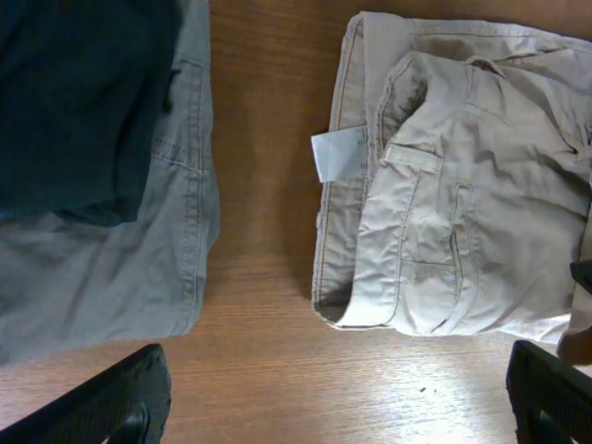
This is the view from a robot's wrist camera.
Query: alignment move for the dark garment located at [59, 62]? A rough figure will do.
Result: 5 in to the left and 2 in up, roughly.
Query: How far ahead along the tool axis is the dark garment located at [59, 62] from the TCP? A rough figure will do.
Result: 5 in along the approach axis.
Query: does the gripper need to shift left to line up with the grey garment located at [62, 285]
Result: Yes.
Query: How far does the hand need to go straight ahead to be even with the grey garment located at [62, 285]? A rough figure will do.
Result: 4 in in the pointing direction.
